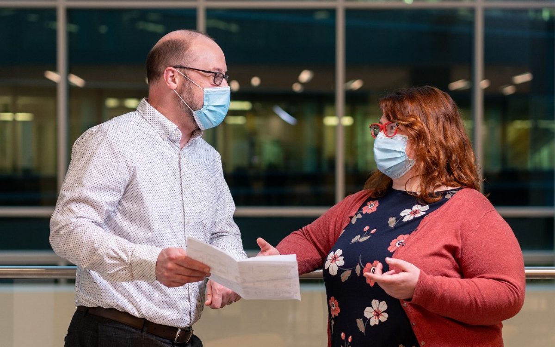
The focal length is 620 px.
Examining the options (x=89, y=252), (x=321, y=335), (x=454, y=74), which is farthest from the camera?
(x=454, y=74)

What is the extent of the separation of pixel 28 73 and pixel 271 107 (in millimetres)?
3053

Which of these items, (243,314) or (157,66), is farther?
(243,314)

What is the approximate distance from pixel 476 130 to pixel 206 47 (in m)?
5.77

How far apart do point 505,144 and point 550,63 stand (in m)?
1.12

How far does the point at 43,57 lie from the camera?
299 inches

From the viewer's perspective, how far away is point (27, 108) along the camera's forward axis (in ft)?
25.5

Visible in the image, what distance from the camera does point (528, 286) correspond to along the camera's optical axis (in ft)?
9.20

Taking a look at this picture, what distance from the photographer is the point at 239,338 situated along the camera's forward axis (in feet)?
9.64

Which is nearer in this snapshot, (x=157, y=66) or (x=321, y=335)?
(x=157, y=66)

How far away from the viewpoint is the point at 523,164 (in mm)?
7879

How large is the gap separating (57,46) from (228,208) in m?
5.86

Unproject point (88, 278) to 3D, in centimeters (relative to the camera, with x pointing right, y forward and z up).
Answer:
(-62, 203, -35)

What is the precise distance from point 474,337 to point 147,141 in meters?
1.23

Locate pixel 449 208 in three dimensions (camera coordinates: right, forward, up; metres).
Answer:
(0.55, 1.98, -0.11)

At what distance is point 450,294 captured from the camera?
1773mm

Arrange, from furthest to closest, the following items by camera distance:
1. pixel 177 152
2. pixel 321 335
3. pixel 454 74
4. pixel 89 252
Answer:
1. pixel 454 74
2. pixel 321 335
3. pixel 177 152
4. pixel 89 252

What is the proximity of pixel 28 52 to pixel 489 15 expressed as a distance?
568 cm

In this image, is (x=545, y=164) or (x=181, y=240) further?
(x=545, y=164)

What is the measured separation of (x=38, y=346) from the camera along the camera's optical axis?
2934mm

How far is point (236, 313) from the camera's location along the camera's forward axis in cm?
293

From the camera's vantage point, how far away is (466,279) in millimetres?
1816

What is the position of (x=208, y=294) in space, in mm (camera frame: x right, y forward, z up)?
(-244, 2191, -428)
